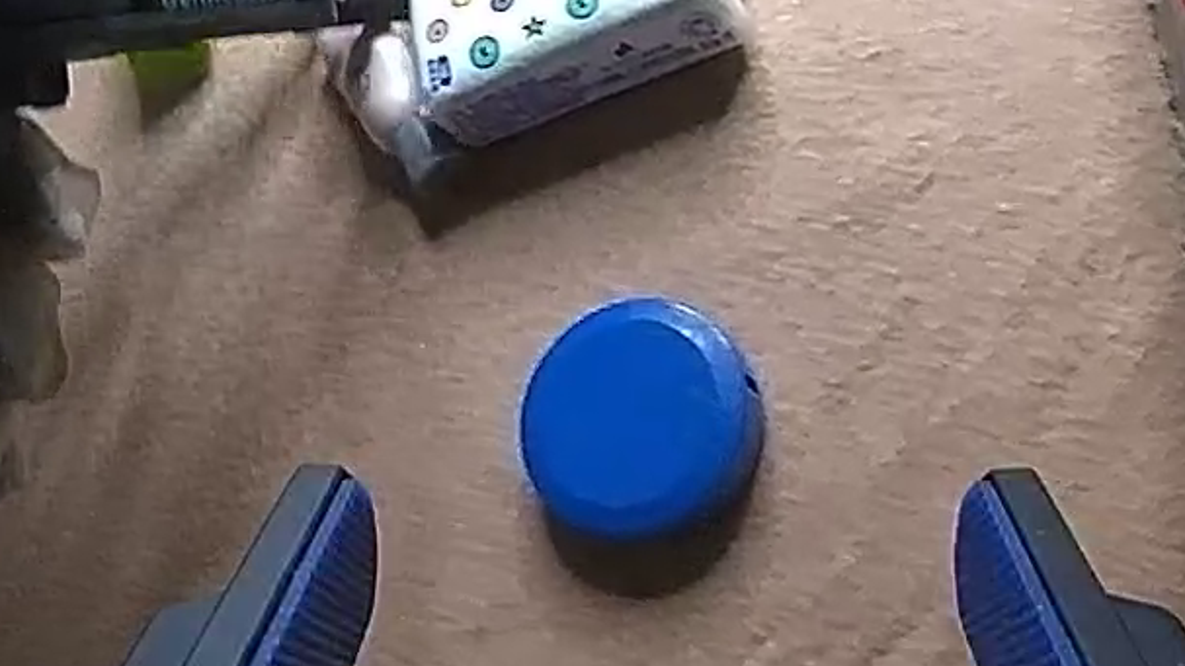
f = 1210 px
With respect to the pack at (580, 20), what is the relative position of the blue round lid at (639, 420) along the camera's left/right, up/down and forward/back axes?
A. right by 0.01 metres, up by 0.08 metres and back by 0.03 metres
B. right by 0.01 metres, down by 0.08 metres and back by 0.03 metres
Answer: B.
Is the blue round lid narrow enough for fingers limited to a 0.04 metres opening?
A. No
B. Yes
Answer: A.
